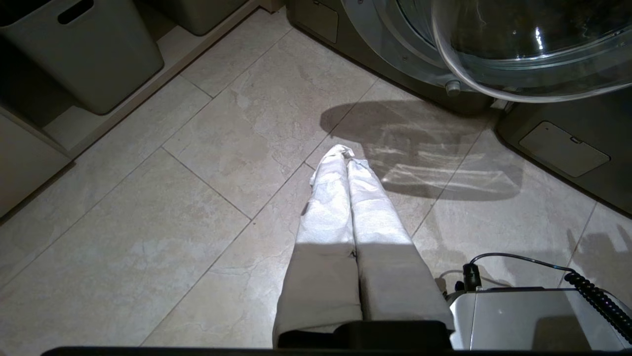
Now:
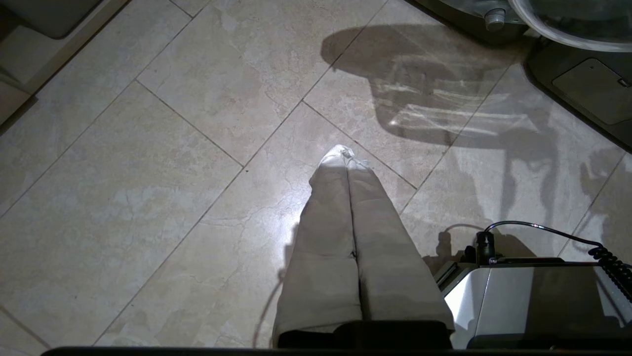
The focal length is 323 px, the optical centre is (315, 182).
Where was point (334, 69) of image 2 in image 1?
[331, 136]
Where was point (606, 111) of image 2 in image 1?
[569, 166]
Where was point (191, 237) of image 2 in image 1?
[199, 285]
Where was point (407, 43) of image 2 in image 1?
[392, 115]
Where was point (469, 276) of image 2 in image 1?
[457, 301]
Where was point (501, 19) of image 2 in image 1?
[457, 87]
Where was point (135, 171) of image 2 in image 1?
[152, 224]
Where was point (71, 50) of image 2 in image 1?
[110, 123]
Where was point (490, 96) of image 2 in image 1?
[468, 156]
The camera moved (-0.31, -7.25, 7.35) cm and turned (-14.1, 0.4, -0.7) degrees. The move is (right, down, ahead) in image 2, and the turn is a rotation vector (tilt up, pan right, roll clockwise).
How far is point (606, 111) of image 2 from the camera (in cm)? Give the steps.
In image 1: (569, 166)
Lens distortion: small
Without the rotation = (569, 166) rotated by (14.1, -0.4, 0.7) degrees = (577, 87)
Shift in x = 577 - 606 = -29 px
Pixels from centre = 577 - 315 = 262 px
Depth = (focal length · move right - pixels from centre · move ahead) / shift = (323 · (-0.31) - 262 · 7.35) / (-29) = (-100.13 - 1925.7) / (-29) = -2025.83 / (-29) = 69.9 cm
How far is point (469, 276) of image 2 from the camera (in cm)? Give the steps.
In image 1: (457, 301)
Lens distortion: small
Without the rotation = (457, 301) rotated by (14.1, -0.4, 0.7) degrees = (445, 218)
Shift in y = 218 - 276 = -58 px
Pixels from centre = 218 - 182 = 36 px
Depth = (focal length · move down - pixels from centre · move ahead) / shift = (323 · (-7.25) - 36 · 7.35) / (-58) = (-2341.75 - 264.6) / (-58) = -2606.35 / (-58) = 44.9 cm
